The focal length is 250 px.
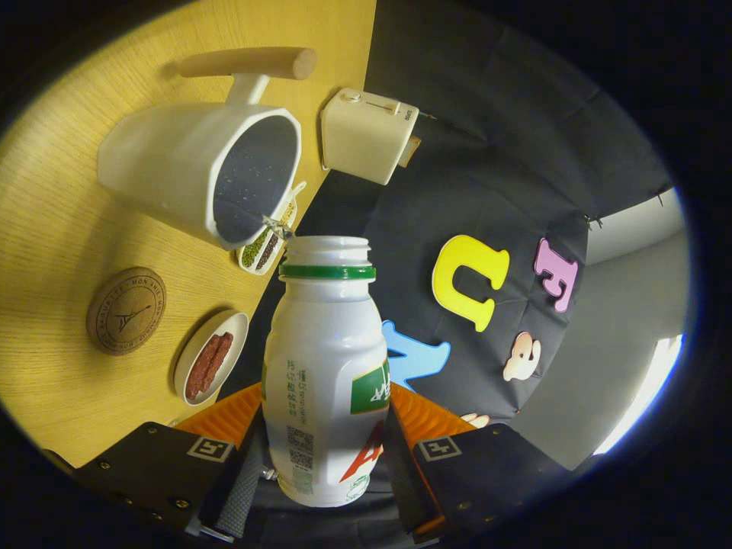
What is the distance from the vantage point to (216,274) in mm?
306

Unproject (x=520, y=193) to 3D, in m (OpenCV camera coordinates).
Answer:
(0.701, -0.412, 0.902)

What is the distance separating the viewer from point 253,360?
2.227 ft

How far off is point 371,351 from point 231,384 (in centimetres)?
81.0

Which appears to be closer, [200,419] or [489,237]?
[200,419]

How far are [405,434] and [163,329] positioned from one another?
27.5 cm

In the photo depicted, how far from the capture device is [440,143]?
845 millimetres

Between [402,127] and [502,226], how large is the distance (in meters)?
0.700

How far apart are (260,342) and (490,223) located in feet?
3.074

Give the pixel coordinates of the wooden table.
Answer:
[40, 228]

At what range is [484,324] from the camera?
0.824m

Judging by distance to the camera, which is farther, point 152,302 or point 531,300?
point 531,300

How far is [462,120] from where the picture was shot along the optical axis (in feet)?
2.605

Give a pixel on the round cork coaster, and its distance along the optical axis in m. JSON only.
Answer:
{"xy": [126, 310], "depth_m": 0.137}

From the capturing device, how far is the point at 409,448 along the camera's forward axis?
7.2cm

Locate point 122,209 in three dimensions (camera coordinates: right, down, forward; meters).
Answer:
(-0.165, -0.056, 0.105)

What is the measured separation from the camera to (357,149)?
422 mm

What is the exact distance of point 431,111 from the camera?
31.56 inches

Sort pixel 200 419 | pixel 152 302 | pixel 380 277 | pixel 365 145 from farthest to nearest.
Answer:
1. pixel 380 277
2. pixel 365 145
3. pixel 152 302
4. pixel 200 419

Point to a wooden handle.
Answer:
[257, 63]

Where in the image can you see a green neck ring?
(328, 274)
